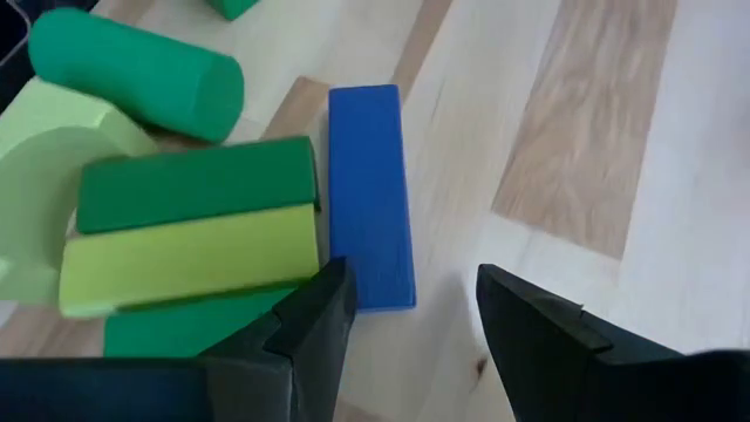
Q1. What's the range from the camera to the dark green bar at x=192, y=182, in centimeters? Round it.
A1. 11 cm

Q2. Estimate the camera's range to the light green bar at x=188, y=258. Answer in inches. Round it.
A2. 4 in

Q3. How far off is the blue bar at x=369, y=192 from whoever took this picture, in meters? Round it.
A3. 0.11 m

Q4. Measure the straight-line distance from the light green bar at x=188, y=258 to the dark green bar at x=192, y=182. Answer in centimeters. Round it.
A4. 2 cm

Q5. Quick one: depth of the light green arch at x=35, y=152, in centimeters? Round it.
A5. 11 cm

